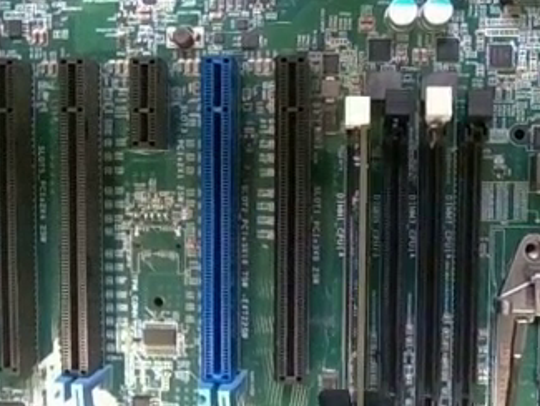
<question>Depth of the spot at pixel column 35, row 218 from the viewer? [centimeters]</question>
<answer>19.6</answer>
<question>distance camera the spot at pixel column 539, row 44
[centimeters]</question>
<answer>17.7</answer>
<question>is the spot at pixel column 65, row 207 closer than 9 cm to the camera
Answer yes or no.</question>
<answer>No.</answer>
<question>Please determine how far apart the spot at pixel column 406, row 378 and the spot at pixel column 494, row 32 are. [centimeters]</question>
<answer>10.0</answer>
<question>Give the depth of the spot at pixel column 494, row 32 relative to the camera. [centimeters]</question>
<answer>17.8</answer>
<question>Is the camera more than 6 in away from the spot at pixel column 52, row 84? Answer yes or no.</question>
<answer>Yes.</answer>
